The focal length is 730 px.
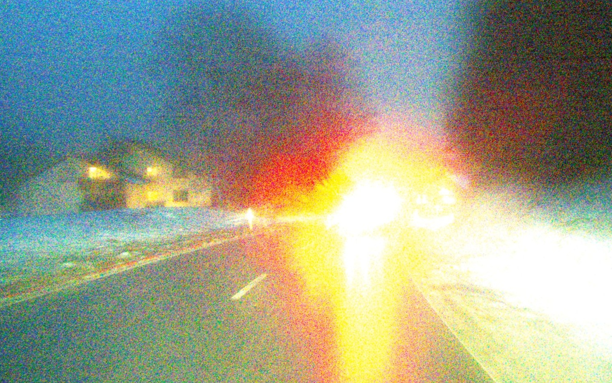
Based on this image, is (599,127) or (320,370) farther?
(599,127)

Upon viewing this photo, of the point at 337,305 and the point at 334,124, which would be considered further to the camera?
the point at 334,124

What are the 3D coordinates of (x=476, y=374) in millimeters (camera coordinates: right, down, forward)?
(1547, 1579, 6559)

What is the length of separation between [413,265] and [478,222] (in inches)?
422

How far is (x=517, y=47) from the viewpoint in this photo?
24.5 m

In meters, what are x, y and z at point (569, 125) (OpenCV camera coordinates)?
(7.32, -1.74, 20.03)

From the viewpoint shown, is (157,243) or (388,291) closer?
(388,291)

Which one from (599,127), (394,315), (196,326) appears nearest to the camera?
(196,326)

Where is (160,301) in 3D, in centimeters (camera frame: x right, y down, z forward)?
(-220, 159, 1121)

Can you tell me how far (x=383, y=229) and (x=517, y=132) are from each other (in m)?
8.04

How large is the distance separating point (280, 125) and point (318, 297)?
40460 millimetres

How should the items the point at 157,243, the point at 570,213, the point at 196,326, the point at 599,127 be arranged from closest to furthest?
1. the point at 196,326
2. the point at 570,213
3. the point at 599,127
4. the point at 157,243

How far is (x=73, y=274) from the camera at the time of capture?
13804 mm

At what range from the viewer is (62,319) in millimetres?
9296

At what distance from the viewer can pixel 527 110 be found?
28.4 meters

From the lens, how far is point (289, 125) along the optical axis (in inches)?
2072

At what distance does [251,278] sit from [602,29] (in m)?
10.4

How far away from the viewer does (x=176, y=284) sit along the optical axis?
44.4 feet

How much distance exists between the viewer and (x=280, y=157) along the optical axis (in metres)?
53.0

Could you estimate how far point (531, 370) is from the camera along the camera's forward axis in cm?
643

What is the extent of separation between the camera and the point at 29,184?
265 feet

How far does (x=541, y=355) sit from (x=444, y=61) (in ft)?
98.2

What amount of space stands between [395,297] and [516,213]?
1012cm
